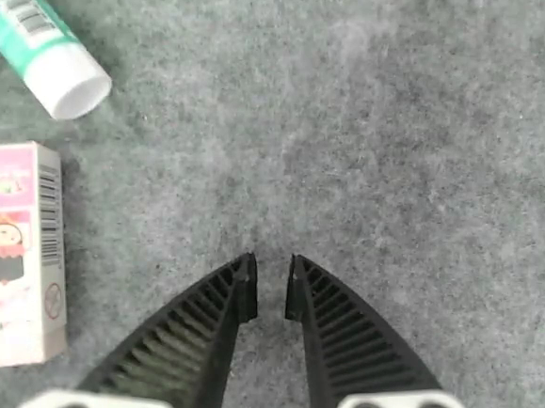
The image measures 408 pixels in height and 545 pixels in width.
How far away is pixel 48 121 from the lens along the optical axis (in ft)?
0.502

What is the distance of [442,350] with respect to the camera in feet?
0.520

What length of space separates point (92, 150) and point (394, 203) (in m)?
0.113

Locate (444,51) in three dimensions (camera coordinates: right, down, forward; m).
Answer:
(0.070, -0.062, 0.170)

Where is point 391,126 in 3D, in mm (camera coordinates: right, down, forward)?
(47, -31, 165)

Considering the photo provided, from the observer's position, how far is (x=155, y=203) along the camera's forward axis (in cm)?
15.5

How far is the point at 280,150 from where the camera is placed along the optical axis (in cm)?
16.1

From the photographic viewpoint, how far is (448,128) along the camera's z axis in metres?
0.167

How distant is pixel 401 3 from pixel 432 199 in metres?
0.081

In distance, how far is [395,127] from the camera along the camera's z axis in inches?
6.50

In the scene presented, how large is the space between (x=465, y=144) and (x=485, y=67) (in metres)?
0.034

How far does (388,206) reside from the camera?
16.2cm

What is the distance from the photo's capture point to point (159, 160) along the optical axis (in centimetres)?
15.7

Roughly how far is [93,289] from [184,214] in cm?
4.0

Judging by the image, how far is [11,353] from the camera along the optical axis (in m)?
0.130

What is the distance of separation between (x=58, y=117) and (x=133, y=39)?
4.0cm

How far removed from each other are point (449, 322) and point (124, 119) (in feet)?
0.468

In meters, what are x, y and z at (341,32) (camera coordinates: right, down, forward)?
(0.027, -0.068, 0.167)
